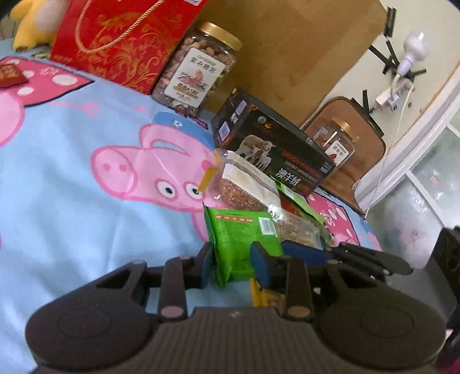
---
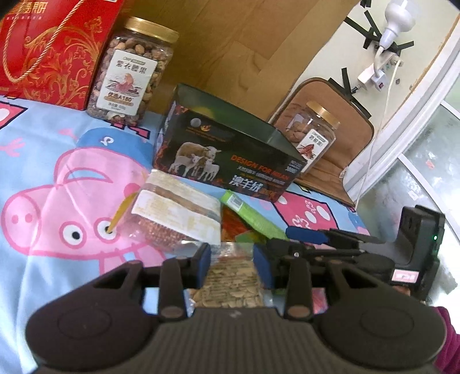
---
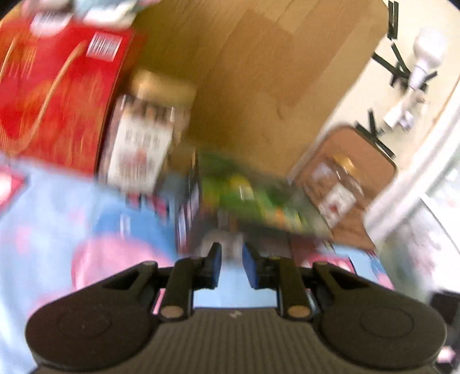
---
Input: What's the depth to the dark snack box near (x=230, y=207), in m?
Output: 0.21 metres
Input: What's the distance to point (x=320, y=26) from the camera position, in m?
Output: 0.26 metres
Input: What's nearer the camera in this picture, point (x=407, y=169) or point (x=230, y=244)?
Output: point (x=230, y=244)
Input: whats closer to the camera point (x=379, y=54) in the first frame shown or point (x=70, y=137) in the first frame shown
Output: point (x=70, y=137) in the first frame shown
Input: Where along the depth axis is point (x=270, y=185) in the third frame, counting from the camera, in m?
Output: 0.31 metres
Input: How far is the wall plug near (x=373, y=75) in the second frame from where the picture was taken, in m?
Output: 0.38 metres
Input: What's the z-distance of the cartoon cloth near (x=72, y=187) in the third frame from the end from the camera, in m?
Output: 0.12 metres
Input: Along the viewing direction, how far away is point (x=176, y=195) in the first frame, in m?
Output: 0.18 metres
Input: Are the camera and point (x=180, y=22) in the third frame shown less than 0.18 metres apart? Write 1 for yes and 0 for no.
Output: 0
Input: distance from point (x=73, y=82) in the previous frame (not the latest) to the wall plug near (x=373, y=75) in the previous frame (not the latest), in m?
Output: 0.61 metres
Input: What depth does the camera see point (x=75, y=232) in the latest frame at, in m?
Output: 0.17 metres
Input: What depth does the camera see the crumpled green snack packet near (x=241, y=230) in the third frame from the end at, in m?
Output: 0.17 metres
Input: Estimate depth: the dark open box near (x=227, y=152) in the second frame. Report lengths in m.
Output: 0.25 metres
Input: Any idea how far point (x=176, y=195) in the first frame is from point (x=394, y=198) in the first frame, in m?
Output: 0.78 metres
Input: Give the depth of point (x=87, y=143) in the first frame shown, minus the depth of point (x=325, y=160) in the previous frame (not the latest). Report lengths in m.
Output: -0.47 metres
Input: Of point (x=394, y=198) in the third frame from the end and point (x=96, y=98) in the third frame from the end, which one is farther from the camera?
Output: point (x=394, y=198) in the third frame from the end
